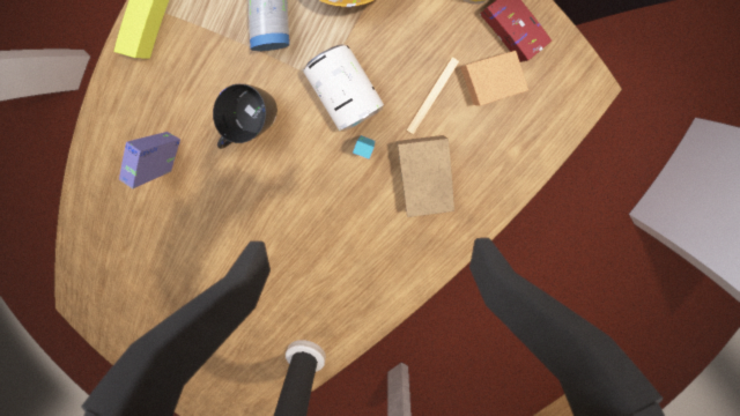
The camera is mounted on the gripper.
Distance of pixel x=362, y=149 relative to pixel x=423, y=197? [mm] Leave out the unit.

120

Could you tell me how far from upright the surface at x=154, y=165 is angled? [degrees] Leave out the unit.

0

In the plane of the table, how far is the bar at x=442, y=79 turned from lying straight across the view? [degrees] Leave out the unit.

60

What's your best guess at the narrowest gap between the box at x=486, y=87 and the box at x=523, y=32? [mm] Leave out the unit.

7

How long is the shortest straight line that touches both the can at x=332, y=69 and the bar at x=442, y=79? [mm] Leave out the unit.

53

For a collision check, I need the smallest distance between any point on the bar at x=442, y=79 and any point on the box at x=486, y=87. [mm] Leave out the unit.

7

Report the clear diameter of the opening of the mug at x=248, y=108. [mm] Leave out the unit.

86

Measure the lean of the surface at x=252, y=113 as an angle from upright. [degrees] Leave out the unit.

90

